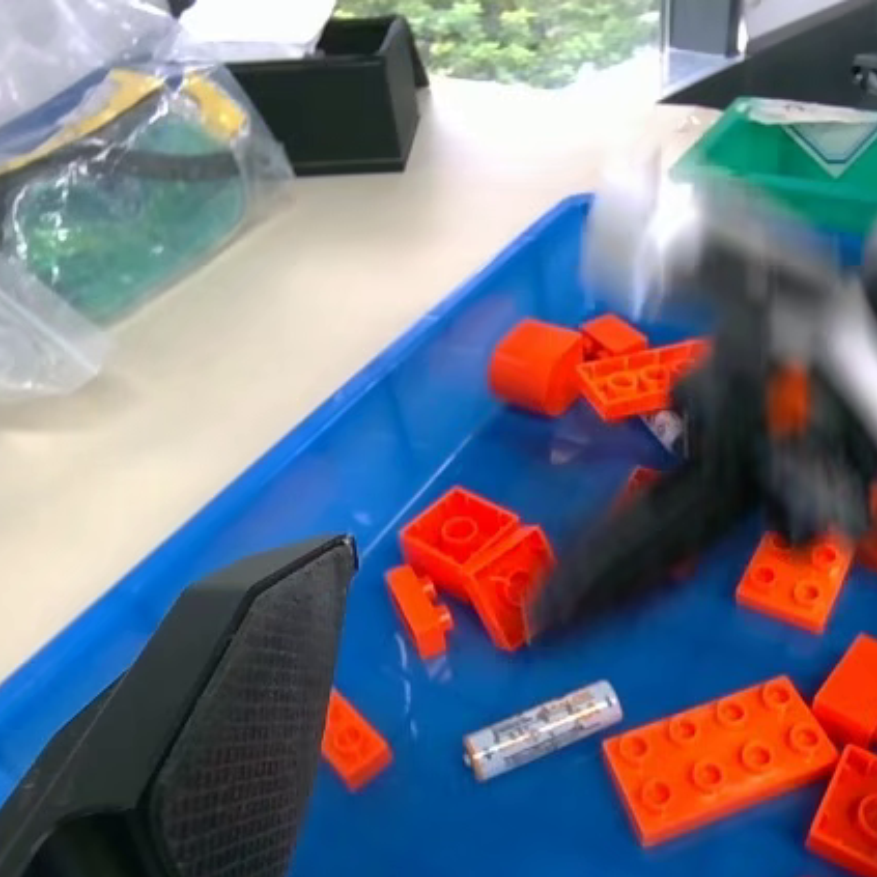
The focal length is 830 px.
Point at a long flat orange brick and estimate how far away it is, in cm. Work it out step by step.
Pixel: (726, 757)
Endpoints: (622, 796), (815, 721)
Span in the image = √((815 - 622)² + (796 - 721)²) = 207 px
True span ≈ 5.7 cm
Depth = focal length × true span / span in the image = 830 × 5.7 / 207 = 22.9 cm
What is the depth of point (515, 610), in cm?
26.3
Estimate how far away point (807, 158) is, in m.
0.45
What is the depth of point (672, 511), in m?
0.23
